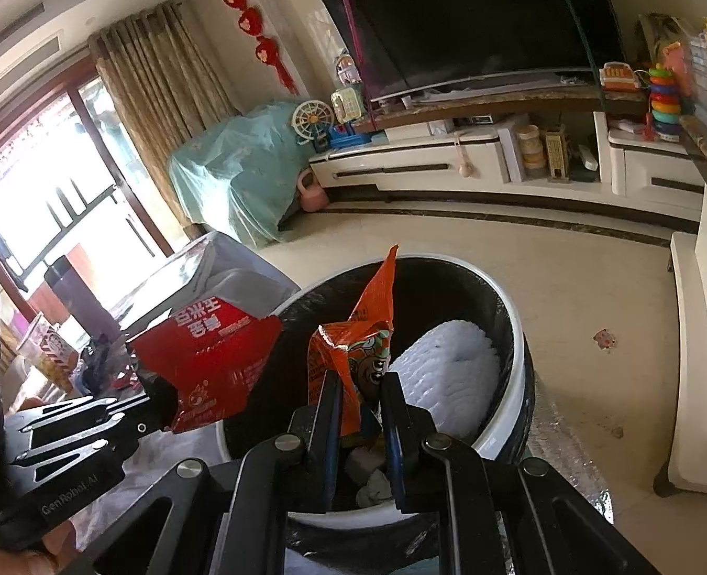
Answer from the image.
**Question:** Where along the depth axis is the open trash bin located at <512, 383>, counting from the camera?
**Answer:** 12.7 cm

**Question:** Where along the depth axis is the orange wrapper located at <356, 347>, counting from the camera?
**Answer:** 11.9 cm

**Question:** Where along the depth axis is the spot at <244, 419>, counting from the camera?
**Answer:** 20.5 cm

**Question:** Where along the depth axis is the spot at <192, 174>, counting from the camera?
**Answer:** 187.9 cm

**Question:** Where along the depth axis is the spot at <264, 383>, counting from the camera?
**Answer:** 23.9 cm

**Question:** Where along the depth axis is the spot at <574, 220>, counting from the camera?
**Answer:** 91.8 cm

